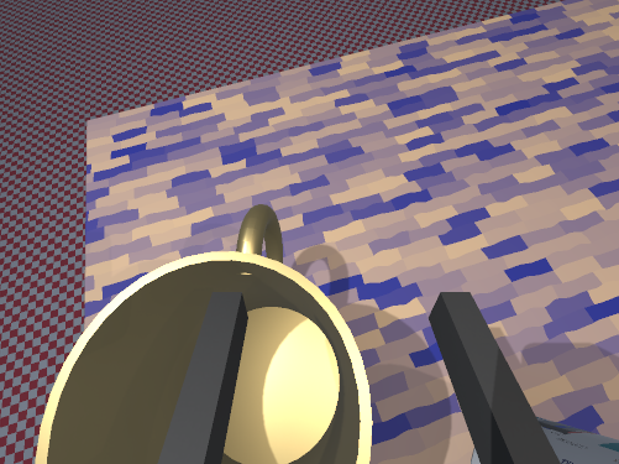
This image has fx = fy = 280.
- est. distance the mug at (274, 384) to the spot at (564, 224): 22 cm
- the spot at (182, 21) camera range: 171 cm
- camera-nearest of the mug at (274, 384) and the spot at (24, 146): the mug at (274, 384)
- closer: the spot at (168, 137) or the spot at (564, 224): the spot at (564, 224)
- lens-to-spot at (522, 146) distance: 23 cm
